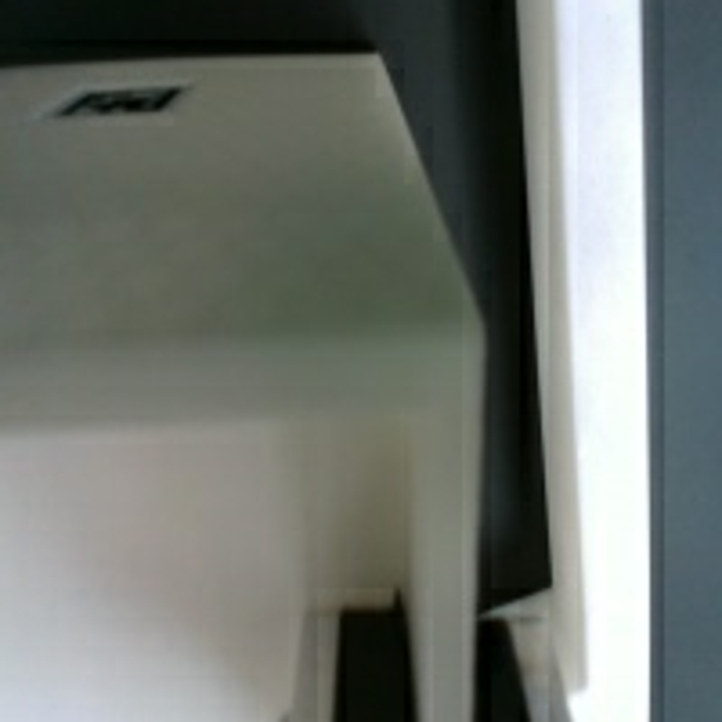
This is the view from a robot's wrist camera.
Find the depth of the point at <640, 171>. Measure in m.
Answer:
about 0.141 m
please estimate depth for the point at <611, 120>
Measure in m.
Answer:
about 0.138 m
Tell me the distance from the viewpoint to the point at <27, 1>. Measure in m.
Answer:
about 0.153 m
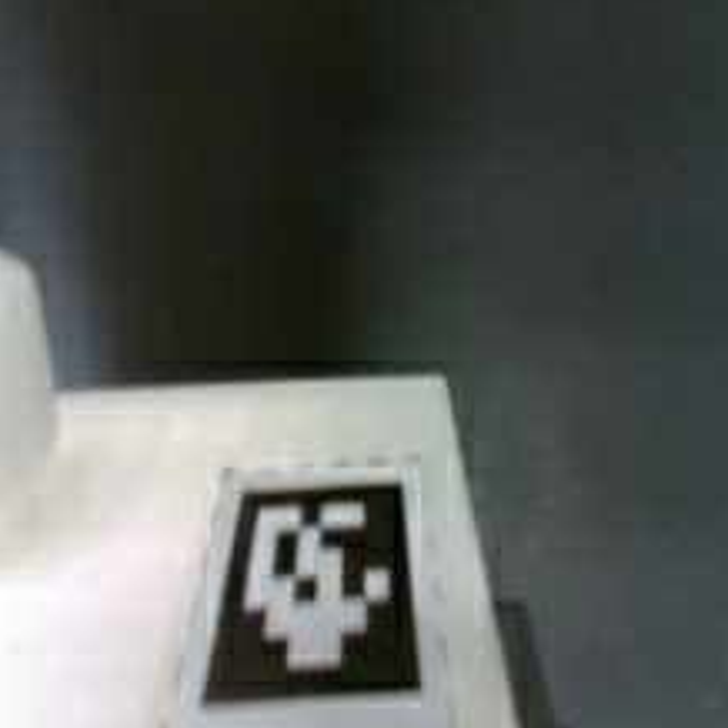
Find the depth of the point at <11, 71>. Measure in m.
Answer:
about 0.114 m
please estimate depth for the point at <512, 389>
Measure in m.
Answer:
about 0.136 m
Tell me the distance from the viewpoint to the point at <48, 342>. Measure in m.
Answer:
about 0.130 m
